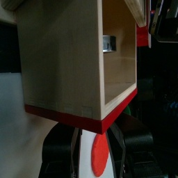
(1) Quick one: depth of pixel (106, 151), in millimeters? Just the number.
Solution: 220
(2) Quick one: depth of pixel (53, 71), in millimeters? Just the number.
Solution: 72
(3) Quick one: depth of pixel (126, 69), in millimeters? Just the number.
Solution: 128
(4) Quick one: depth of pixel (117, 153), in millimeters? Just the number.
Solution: 104
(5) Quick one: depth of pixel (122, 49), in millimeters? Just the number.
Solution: 128
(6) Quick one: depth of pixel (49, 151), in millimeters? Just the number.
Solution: 69
